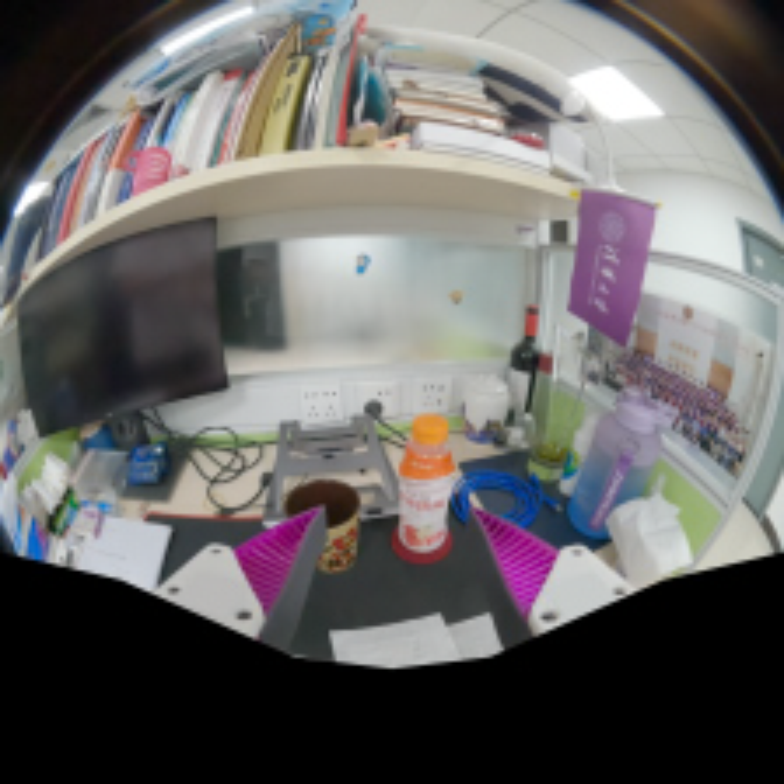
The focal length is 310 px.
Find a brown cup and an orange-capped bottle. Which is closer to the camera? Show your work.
Brown cup: at (341, 505), depth ≈ 37.4 cm
Orange-capped bottle: at (425, 470), depth ≈ 31.5 cm
Comparison: 31.5 < 37.4
Closer to the camera: orange-capped bottle
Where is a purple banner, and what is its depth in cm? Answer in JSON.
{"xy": [617, 229], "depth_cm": 26.5}
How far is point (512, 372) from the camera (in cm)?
61.5
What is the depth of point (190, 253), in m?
0.39
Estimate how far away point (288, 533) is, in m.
0.12
